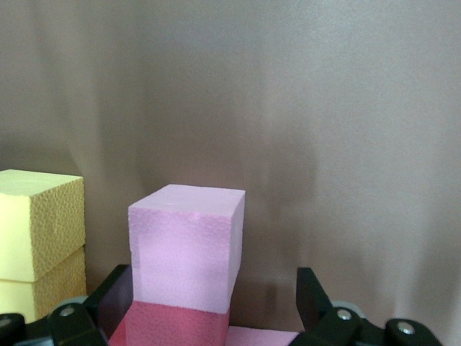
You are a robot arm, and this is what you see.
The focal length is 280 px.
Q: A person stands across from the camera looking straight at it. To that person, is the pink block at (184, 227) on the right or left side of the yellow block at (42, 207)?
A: left
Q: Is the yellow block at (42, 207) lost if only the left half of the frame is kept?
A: no
